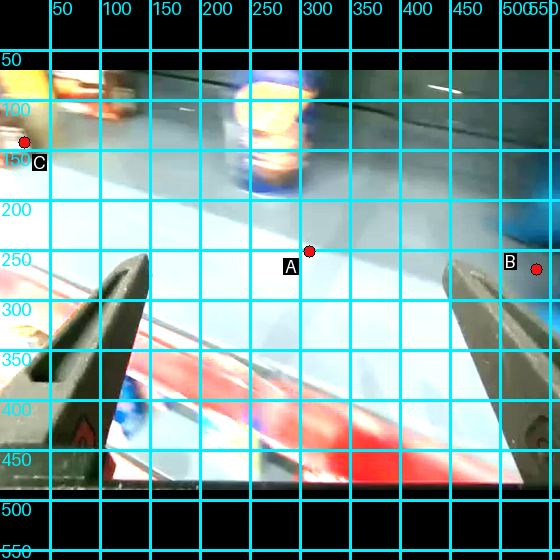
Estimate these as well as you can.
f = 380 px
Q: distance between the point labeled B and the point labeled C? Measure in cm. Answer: Somewhere around 53.2 centimeters.
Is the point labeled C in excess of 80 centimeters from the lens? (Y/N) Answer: N
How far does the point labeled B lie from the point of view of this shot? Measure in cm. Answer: Around 32.1 centimeters.
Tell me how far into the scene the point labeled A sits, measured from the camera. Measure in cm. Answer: Roughly 33.2 centimeters from the viewpoint.
